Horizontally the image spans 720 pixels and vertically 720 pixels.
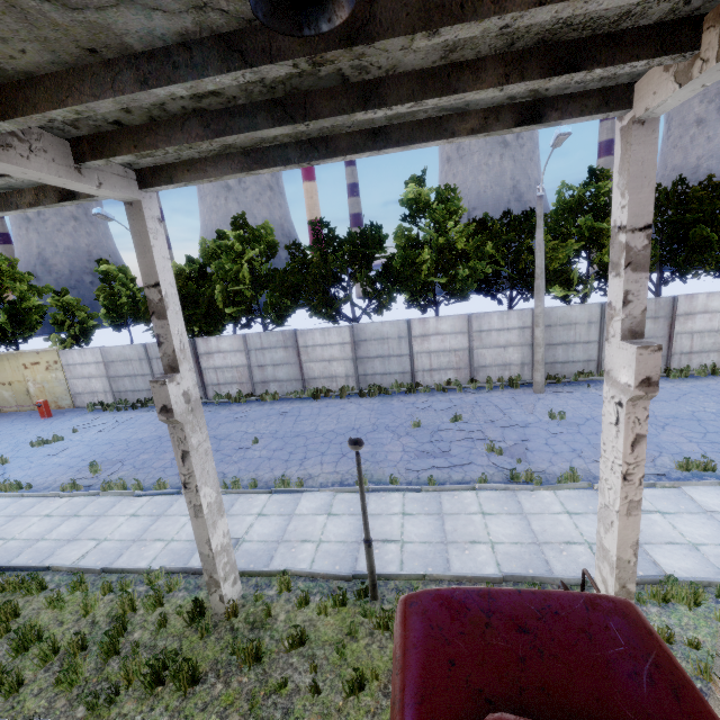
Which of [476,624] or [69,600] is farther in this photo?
[69,600]

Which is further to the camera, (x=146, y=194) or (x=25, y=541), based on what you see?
(x=25, y=541)

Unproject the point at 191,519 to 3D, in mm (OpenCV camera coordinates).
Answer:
(-3018, 2857, 6461)

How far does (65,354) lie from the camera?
859 inches

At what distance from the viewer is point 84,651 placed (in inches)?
260

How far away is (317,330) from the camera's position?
19.1 m

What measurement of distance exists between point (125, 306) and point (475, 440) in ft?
120

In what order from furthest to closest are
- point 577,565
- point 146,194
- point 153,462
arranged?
point 153,462
point 577,565
point 146,194

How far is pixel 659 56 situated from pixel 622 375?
3546mm

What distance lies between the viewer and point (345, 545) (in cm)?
853

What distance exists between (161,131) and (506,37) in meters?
3.75

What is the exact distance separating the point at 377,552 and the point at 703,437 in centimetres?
1123

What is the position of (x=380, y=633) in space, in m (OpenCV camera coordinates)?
(0.37, 4.82, 6.33)

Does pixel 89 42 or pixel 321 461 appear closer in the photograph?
pixel 89 42

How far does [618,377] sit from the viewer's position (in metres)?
5.10

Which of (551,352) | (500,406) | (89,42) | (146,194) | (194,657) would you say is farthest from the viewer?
(551,352)

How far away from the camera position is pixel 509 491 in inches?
388

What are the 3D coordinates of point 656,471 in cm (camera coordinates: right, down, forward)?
(818, 309, 993)

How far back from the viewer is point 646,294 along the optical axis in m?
4.80

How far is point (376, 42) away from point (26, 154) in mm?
3813

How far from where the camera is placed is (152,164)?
5.24 metres

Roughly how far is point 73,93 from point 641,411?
734 centimetres

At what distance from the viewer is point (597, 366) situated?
17750mm
